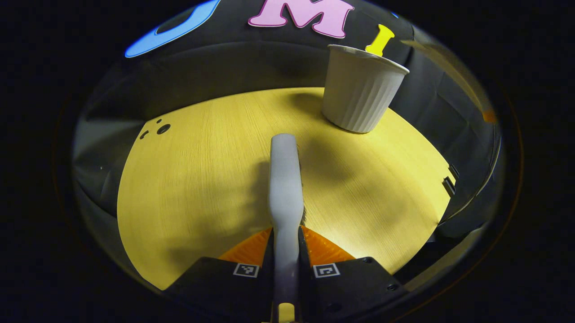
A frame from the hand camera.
### Who's closer to the camera, pixel (328, 83) or pixel (278, 181)?
pixel (278, 181)

### Which object has the greater depth, pixel (315, 174) or pixel (231, 262)?
pixel (315, 174)

### From this vantage point, how far off is pixel (393, 172) (m)? No need to be exact. Digits only.
0.25

### Estimate the camera's range to pixel (214, 65). I need it in m. No need to be exact. Digits only.
0.26

